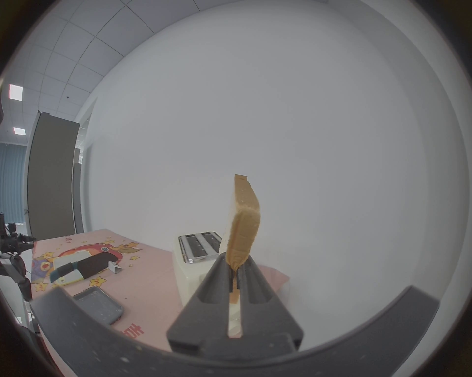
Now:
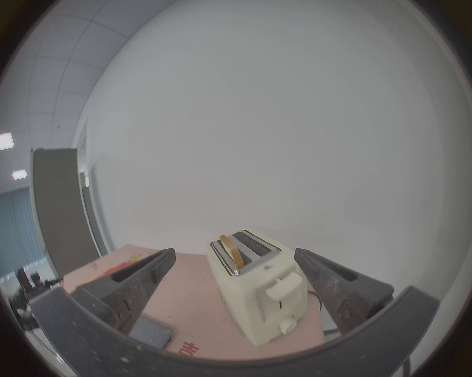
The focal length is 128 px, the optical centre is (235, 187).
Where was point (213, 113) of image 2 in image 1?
[211, 122]
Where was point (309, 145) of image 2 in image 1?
[289, 166]
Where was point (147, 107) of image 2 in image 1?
[155, 103]
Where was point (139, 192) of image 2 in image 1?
[127, 179]
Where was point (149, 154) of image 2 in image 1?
[145, 146]
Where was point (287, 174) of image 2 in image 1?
[264, 189]
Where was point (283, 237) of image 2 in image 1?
[251, 249]
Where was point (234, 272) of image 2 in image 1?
[190, 260]
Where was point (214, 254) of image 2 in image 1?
[179, 246]
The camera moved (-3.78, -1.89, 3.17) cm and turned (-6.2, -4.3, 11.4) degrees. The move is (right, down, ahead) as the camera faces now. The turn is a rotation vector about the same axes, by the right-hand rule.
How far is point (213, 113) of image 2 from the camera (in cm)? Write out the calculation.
In image 1: (211, 122)
Lens distortion: too large to triangulate
Depth by eye ≈ 41.4 cm
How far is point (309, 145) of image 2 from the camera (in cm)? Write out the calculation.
In image 1: (289, 166)
Lens distortion: too large to triangulate
Depth by eye ≈ 33.5 cm
